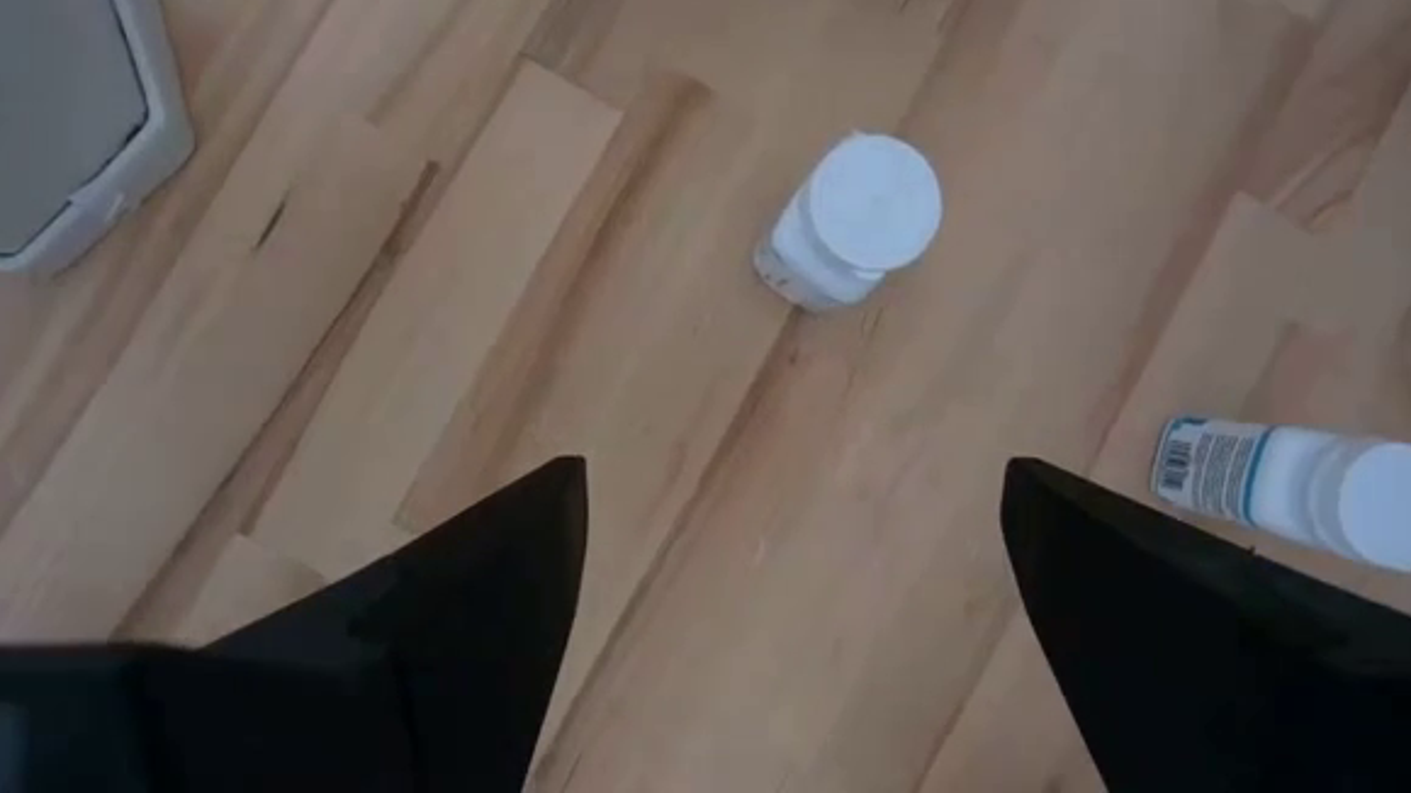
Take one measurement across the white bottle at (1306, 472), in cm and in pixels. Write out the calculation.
True size ≈ 3.6 cm
Edges: (1290, 538), (1317, 432)
Size in pixels = √((1317 - 1290)² + (538 - 432)²) = 109 px
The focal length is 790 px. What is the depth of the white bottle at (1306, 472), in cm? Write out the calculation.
Depth = focal length × true size / size in pixels = 790 × 3.6 / 109 = 26.1 cm
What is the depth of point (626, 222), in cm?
30.1
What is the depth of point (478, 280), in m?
0.295
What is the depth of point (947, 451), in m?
0.314
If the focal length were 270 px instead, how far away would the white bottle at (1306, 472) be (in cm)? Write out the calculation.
Depth = focal length × true size / size in pixels = 270 × 3.6 / 109 = 8.9 cm
